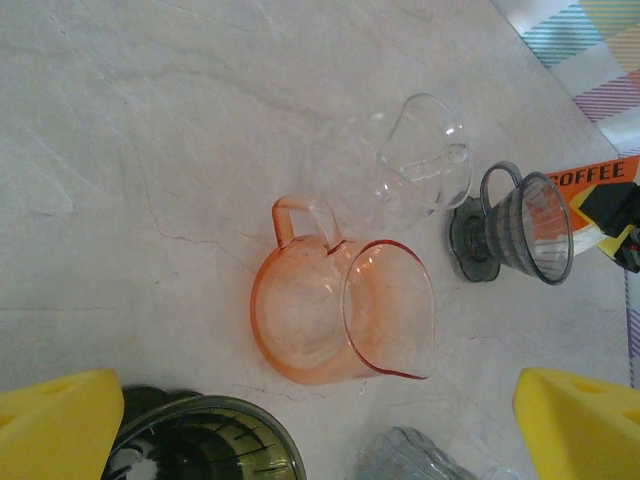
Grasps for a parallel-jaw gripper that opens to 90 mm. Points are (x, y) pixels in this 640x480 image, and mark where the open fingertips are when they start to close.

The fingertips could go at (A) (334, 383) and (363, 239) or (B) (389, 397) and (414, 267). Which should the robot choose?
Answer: A

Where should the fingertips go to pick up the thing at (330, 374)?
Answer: [[305, 354], [363, 232]]

